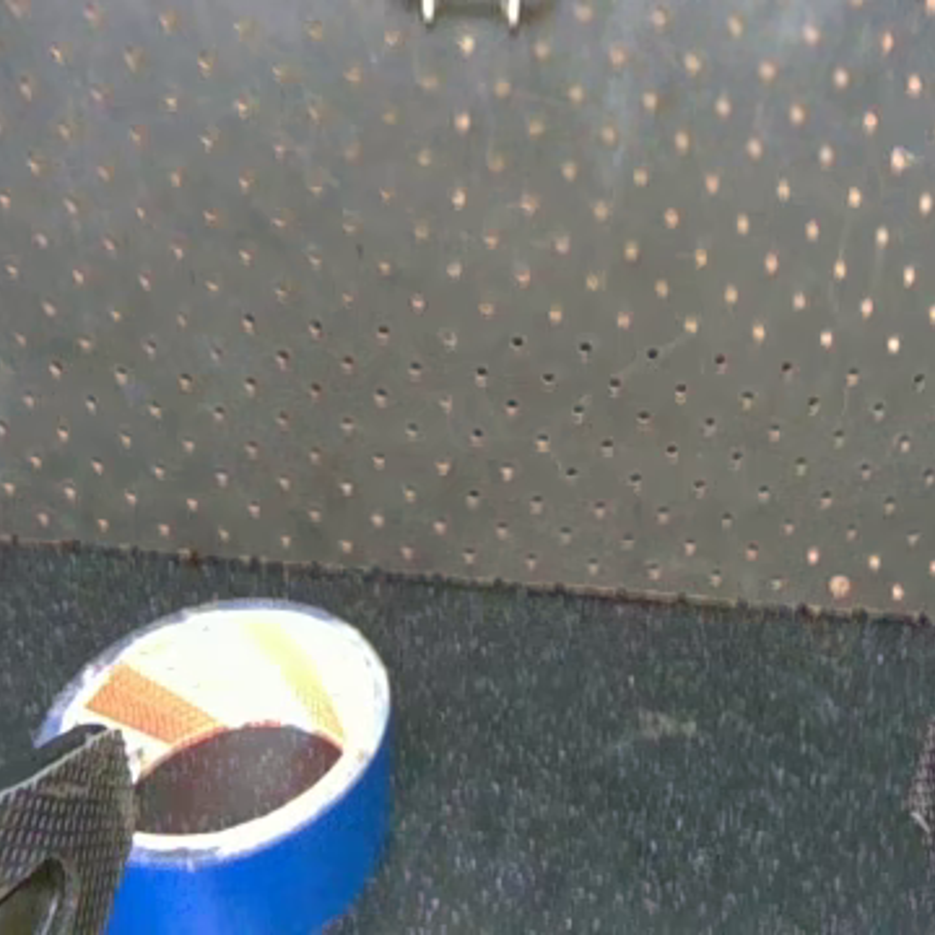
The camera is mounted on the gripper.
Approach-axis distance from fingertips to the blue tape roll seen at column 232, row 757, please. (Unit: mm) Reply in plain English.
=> Measured along the approach axis, the fingertips are short of the blue tape roll seen at column 232, row 757 by 125 mm.
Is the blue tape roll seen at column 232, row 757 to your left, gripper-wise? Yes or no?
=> Yes
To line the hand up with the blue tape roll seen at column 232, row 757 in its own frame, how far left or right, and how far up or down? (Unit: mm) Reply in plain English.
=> The in-plane displacement from the gripper axis to the blue tape roll seen at column 232, row 757 amounts to 98 mm to the left and 138 mm down.
